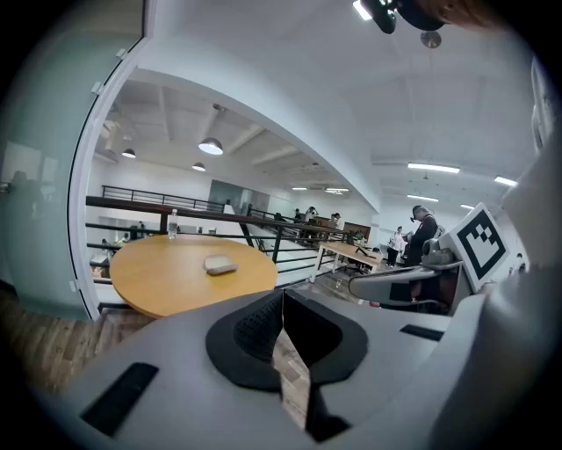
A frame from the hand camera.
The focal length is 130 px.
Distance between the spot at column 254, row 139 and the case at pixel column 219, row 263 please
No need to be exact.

5.0m

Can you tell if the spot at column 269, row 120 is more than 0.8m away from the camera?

yep

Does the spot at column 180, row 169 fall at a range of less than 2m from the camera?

nope

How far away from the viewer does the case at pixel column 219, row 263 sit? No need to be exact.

0.6m

